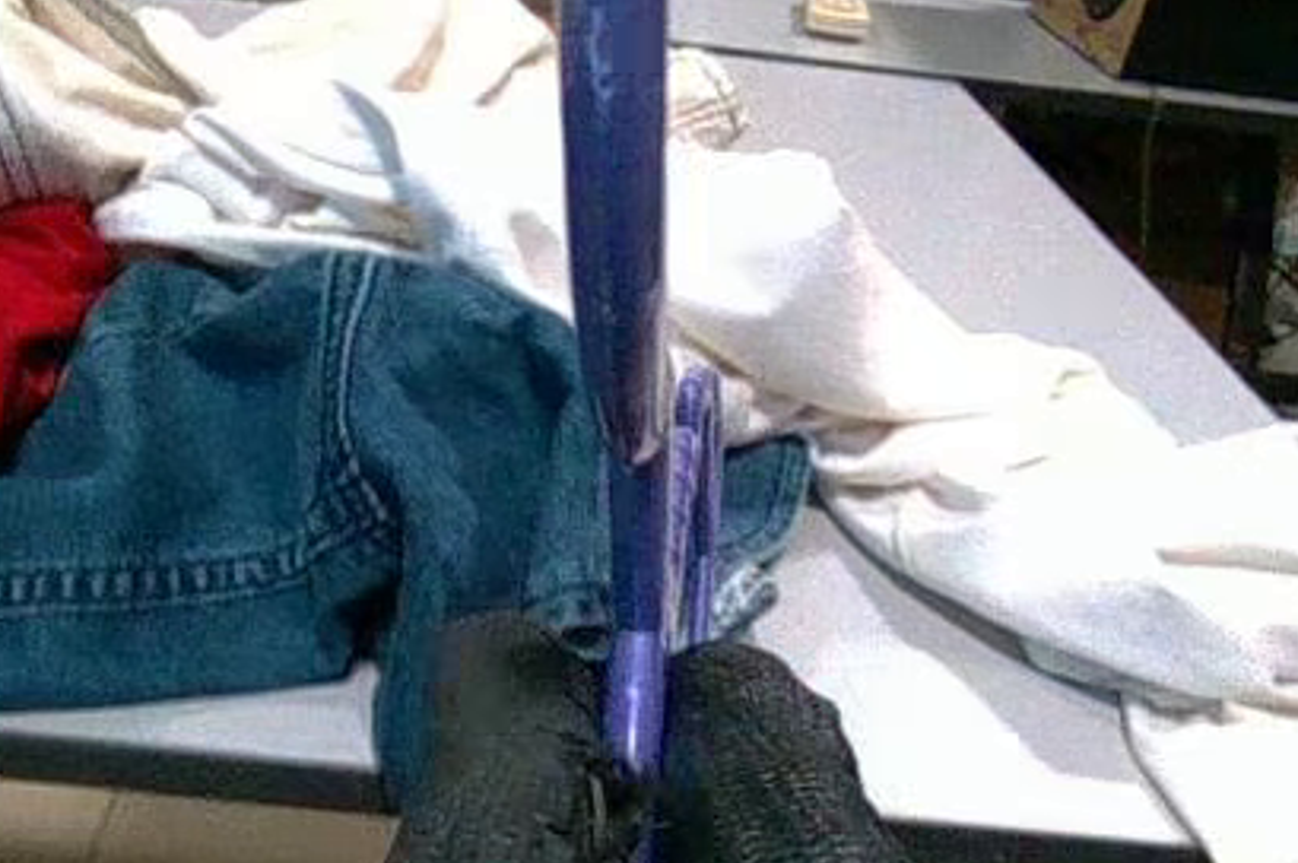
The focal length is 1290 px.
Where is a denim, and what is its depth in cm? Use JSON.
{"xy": [325, 455], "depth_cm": 28.5}
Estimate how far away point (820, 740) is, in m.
0.080
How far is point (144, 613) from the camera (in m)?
0.302
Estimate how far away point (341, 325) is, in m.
0.292
